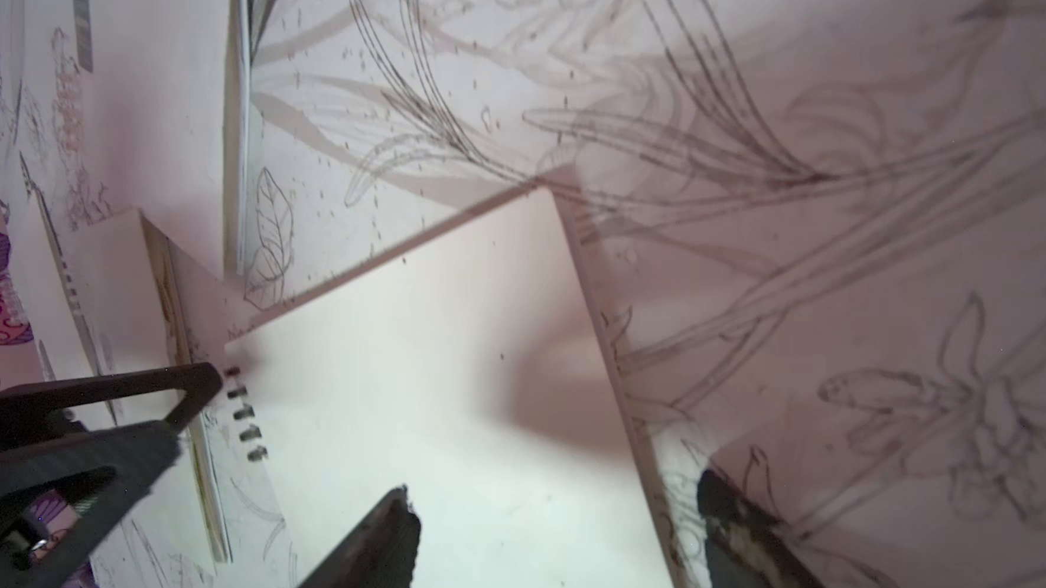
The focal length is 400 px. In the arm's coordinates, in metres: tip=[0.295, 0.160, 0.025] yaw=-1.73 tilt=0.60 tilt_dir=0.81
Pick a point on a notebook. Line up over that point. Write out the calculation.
Notebook: at (431, 379)
Spot straight below the gripper: (592, 472)
Error right in the image ~ -0.058 m
Error up in the image ~ 0.016 m
Image right, in the arm's axes = (cos(yaw), sin(yaw)) = (cos(-1.73), sin(-1.73)) = (-0.159, -0.987)
Image up, in the arm's axes = (-sin(yaw), cos(yaw)) = (0.987, -0.159)
Move = error right * image right + error up * image up = -0.058 * (-0.159, -0.987) + 0.016 * (0.987, -0.159) = (0.025, 0.055) m
New position = tip + move = (0.295, 0.160) + (0.025, 0.055) = (0.320, 0.215) m
Distance to move = sqrt(0.025**2 + 0.055**2) = 0.060 m
Lined up before moving (within 0.02 m)? 0.060 >= 0.02, so no
